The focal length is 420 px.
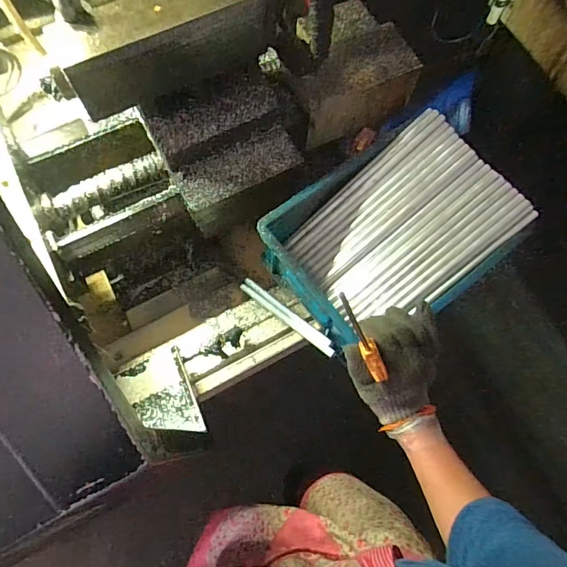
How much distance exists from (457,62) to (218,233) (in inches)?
38.67

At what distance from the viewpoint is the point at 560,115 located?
108.6 centimetres

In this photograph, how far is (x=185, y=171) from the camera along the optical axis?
2.077 feet

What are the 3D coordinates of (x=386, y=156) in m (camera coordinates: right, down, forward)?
(0.162, -0.200, 0.660)

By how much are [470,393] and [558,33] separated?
0.88m

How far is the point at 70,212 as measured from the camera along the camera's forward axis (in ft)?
2.29

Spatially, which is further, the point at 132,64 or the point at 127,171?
the point at 127,171

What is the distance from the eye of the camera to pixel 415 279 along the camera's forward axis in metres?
0.64

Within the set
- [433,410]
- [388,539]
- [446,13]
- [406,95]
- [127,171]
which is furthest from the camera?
[446,13]

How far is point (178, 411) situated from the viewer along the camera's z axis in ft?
1.99

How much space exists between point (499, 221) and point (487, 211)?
22mm

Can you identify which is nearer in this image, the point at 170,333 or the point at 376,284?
the point at 376,284

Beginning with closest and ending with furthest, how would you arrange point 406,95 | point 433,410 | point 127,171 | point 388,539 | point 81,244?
point 388,539, point 433,410, point 81,244, point 127,171, point 406,95

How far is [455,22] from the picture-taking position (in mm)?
1210

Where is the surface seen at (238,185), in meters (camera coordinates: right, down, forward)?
(-0.069, -0.149, 0.637)

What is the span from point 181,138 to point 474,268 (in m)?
0.46

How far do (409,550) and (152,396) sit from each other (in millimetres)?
397

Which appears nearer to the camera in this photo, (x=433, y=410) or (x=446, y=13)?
(x=433, y=410)

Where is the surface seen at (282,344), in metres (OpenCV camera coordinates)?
(-0.001, 0.098, 0.672)

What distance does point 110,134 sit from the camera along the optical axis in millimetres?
730

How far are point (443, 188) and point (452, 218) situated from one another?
4.9 centimetres

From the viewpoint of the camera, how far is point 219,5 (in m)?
0.52

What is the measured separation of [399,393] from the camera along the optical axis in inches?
20.80
